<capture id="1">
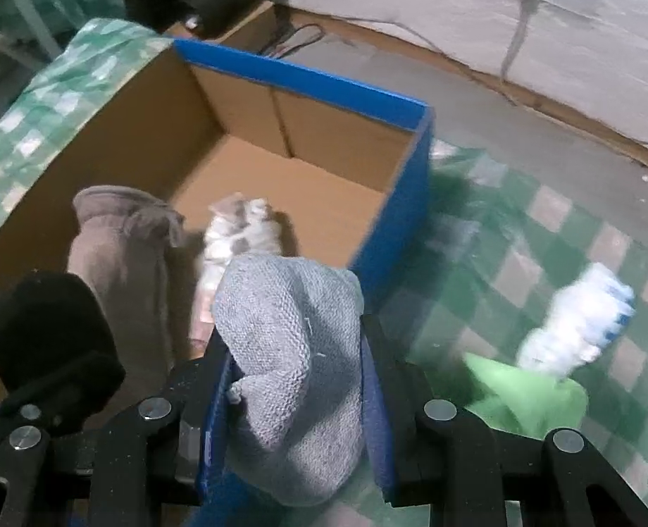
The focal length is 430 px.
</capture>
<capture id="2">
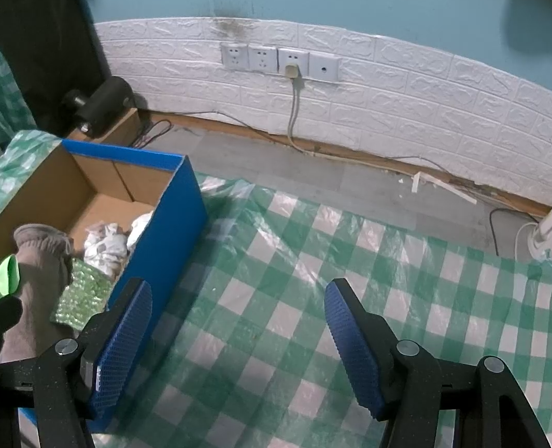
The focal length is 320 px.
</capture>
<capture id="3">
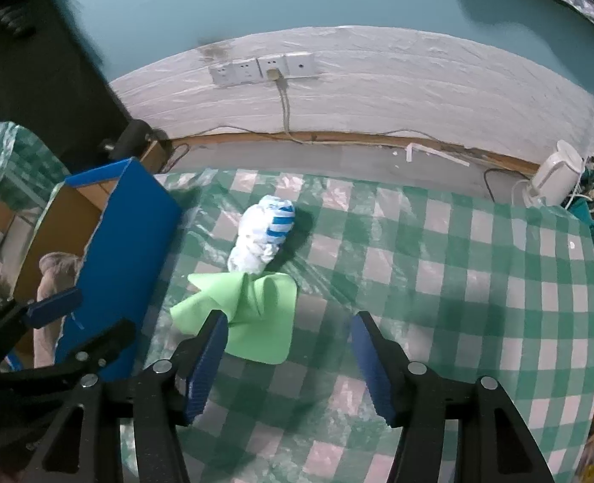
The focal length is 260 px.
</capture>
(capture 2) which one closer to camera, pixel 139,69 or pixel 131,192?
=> pixel 131,192
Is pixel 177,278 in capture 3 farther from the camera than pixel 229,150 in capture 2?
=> No
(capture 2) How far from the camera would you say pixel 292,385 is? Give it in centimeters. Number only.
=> 30.4
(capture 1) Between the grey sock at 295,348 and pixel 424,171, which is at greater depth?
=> pixel 424,171
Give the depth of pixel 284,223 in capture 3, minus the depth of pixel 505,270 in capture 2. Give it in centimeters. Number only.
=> -9.7
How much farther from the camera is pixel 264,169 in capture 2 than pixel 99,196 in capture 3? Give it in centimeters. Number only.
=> 63.2
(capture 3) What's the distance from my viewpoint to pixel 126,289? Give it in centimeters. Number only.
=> 24.2
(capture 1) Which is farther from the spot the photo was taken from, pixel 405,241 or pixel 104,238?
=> pixel 405,241
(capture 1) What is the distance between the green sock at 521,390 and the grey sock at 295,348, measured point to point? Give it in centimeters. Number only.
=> 19.6
